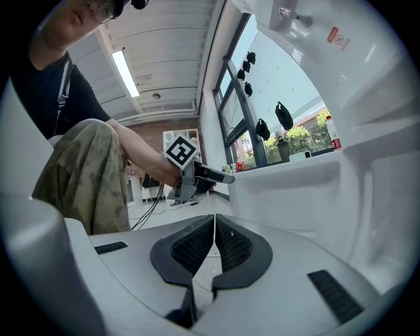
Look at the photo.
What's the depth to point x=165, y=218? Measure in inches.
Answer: 46.3 in.
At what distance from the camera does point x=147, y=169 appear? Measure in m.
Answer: 0.220 m or so.
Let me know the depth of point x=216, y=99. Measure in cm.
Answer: It's 218.0 cm away.
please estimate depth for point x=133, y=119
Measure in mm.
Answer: 2545 mm from the camera.
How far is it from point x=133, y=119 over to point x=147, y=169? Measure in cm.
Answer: About 374.9 cm.
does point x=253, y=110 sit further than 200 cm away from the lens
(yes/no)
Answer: no
